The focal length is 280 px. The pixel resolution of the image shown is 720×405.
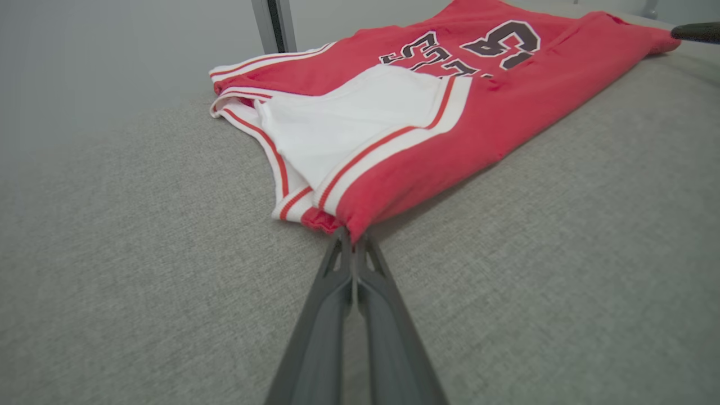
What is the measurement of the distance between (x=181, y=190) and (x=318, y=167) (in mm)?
80

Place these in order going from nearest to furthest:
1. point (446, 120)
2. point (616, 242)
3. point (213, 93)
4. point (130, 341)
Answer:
point (130, 341)
point (616, 242)
point (446, 120)
point (213, 93)

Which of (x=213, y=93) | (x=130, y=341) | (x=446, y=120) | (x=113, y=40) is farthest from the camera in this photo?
(x=113, y=40)

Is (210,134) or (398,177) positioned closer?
(398,177)

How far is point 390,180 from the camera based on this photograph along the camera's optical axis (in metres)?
0.113

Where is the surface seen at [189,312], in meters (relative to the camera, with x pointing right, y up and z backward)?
(-0.067, -0.037, -0.104)

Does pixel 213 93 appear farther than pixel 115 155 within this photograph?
Yes

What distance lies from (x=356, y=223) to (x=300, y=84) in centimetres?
17.7

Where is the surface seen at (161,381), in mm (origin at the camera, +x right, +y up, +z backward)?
(-68, -55, -90)

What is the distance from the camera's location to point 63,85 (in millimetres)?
402

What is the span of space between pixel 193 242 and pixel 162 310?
32 mm

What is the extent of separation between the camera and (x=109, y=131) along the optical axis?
0.210 metres

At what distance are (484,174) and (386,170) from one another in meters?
0.068

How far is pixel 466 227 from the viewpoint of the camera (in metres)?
0.127

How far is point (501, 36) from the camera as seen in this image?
25.2cm

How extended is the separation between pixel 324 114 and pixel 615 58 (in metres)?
0.252

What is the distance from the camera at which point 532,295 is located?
0.355ft

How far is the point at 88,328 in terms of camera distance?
101 millimetres

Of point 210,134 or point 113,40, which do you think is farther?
point 113,40

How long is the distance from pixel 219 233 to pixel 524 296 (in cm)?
13.6

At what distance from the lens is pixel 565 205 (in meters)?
0.137

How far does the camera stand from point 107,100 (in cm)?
45.0

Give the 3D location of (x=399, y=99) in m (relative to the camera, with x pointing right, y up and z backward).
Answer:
(0.025, 0.079, -0.181)
